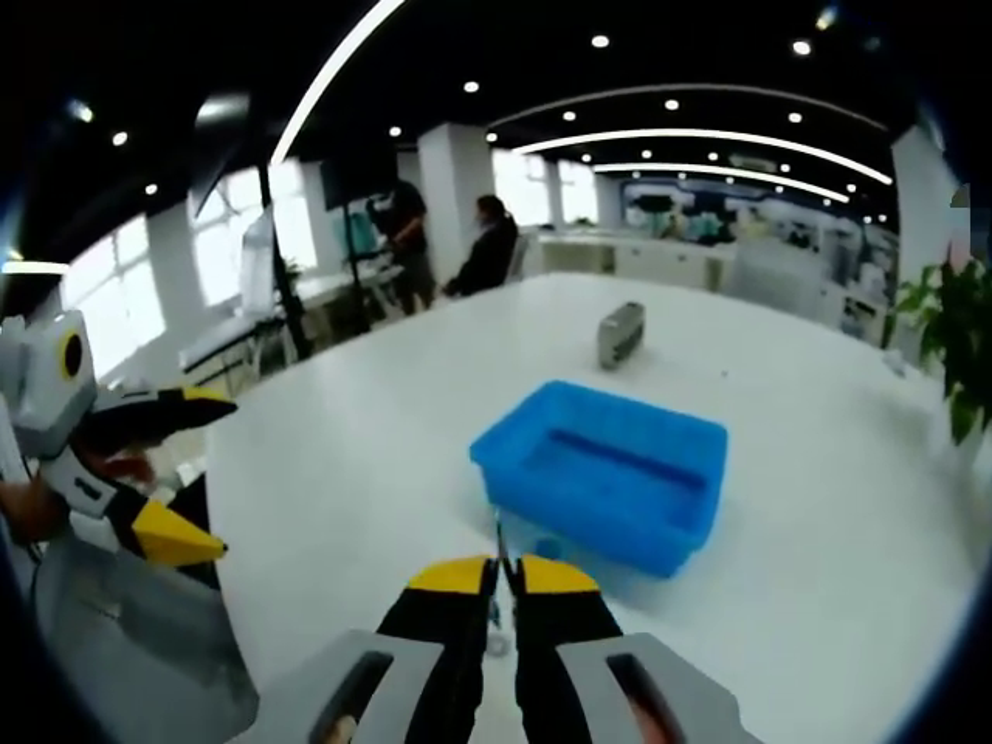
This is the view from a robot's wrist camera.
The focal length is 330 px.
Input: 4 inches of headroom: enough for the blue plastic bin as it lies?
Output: yes
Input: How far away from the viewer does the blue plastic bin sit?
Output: 10.0 inches
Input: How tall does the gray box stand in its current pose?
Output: 2.7 inches
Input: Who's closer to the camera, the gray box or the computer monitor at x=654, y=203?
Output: the gray box
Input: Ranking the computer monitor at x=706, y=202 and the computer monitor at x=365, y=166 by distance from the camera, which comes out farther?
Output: the computer monitor at x=706, y=202
